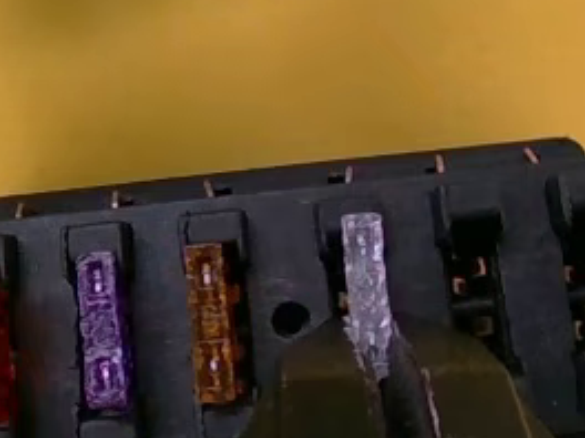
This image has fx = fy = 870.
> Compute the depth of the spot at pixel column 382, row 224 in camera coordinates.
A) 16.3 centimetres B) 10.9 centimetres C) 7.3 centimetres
B
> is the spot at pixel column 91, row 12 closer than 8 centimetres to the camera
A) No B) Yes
A
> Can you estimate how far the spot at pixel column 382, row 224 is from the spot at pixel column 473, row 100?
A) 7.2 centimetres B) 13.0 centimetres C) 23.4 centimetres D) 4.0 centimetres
D
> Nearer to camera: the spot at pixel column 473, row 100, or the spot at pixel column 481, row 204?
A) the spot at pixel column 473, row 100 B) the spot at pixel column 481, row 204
B
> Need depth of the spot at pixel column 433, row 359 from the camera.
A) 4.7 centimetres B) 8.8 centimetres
B
